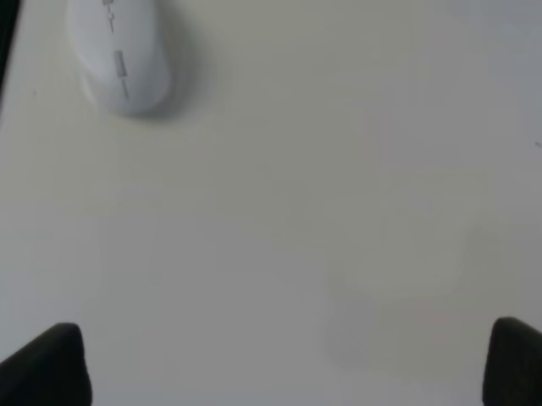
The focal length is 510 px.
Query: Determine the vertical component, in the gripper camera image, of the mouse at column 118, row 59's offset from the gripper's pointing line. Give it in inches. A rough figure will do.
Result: up by 1 in
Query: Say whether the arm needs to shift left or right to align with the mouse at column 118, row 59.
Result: left
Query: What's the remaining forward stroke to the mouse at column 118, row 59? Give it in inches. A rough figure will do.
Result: 10 in
